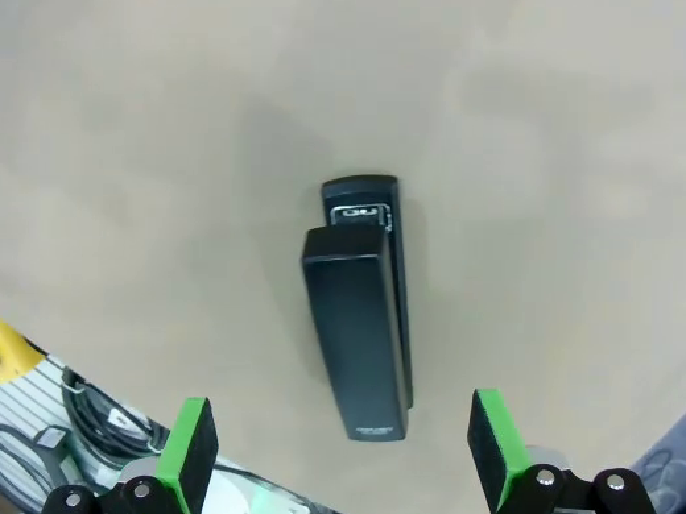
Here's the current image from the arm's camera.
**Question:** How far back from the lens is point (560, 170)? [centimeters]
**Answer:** Depth: 18.7 cm.

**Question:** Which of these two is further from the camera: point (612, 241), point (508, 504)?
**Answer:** Point (612, 241) sits farther back.

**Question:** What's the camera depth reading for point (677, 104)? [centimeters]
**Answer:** Close to 16.6 cm.

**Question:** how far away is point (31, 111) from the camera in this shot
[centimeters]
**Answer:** 21.3 cm or so.

